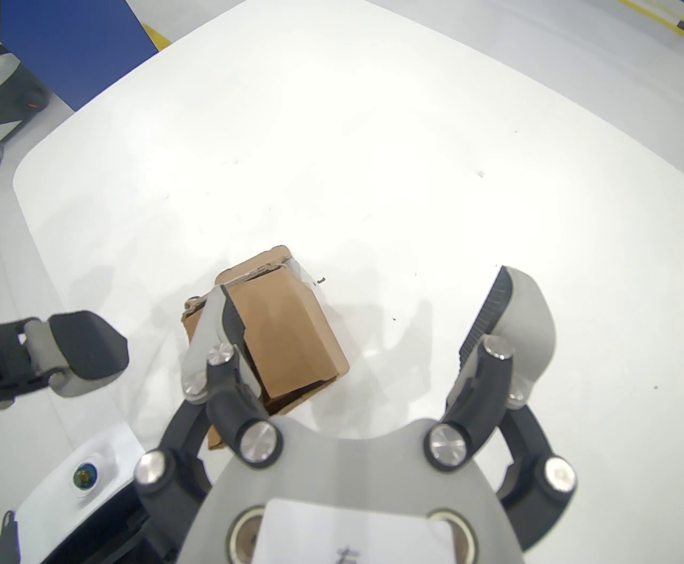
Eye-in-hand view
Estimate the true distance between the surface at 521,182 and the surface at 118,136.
About 20.3 inches.
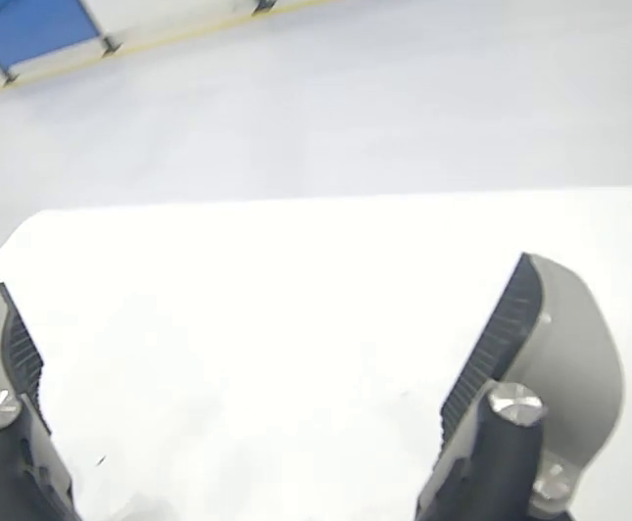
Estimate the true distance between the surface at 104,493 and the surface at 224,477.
About 5.1 inches.
